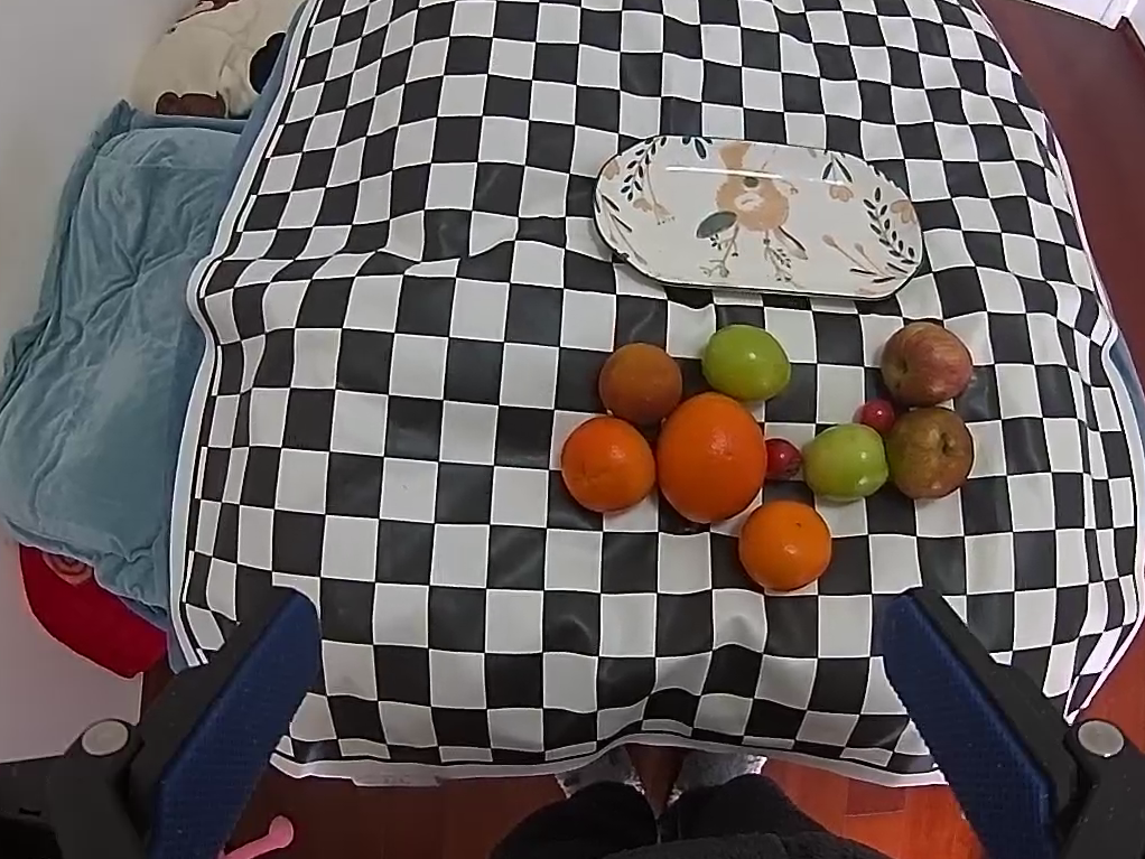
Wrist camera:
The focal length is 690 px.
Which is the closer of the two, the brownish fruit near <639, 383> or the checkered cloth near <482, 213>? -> brownish fruit
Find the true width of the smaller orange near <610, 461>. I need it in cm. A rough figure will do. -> 6
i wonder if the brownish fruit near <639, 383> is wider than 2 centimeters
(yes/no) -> yes
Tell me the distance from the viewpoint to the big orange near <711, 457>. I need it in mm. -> 446
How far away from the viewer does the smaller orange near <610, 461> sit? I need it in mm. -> 450
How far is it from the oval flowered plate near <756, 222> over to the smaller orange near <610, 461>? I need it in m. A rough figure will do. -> 0.25
